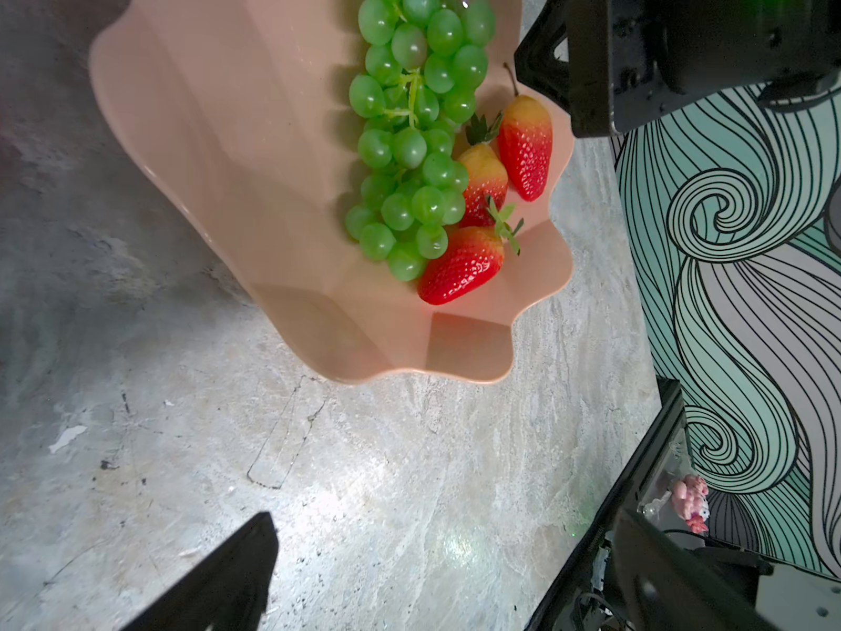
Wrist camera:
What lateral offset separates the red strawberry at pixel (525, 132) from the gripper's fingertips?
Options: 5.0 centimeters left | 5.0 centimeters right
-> 5.0 centimeters right
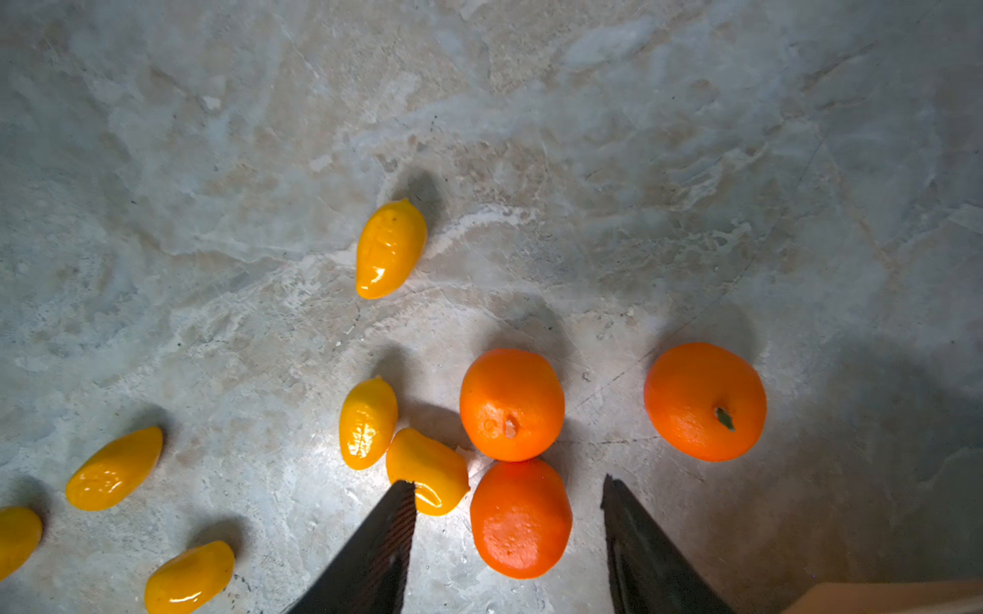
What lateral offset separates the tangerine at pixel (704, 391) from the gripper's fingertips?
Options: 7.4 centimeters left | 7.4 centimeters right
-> 7.4 centimeters right
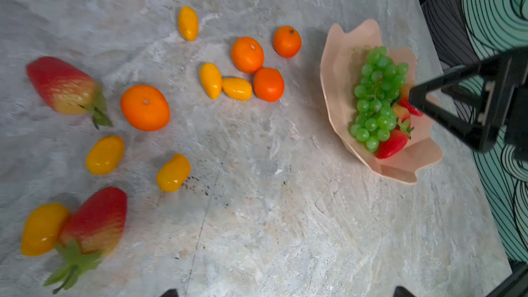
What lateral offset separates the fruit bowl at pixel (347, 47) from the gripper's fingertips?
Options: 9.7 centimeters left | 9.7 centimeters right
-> 9.7 centimeters right
